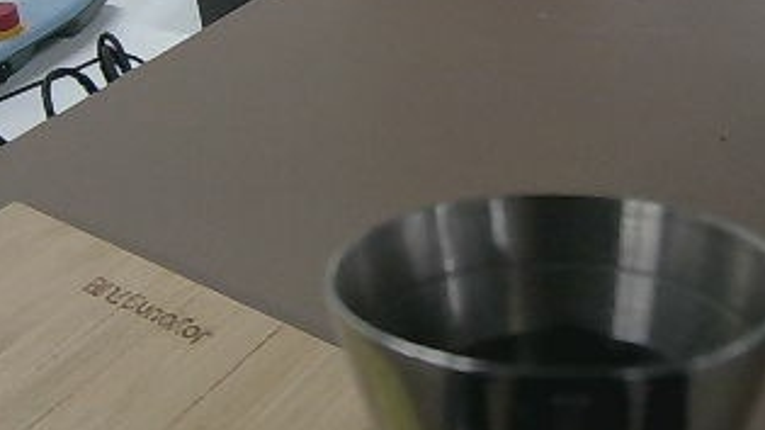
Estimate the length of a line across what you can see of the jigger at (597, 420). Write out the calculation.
Actual size ≈ 3.8 cm
Endpoints: (370, 420), (751, 420)
Size in the image = 751 - 370 = 381 px
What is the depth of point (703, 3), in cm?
71.3
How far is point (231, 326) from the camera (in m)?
0.452
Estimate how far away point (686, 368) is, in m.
0.102
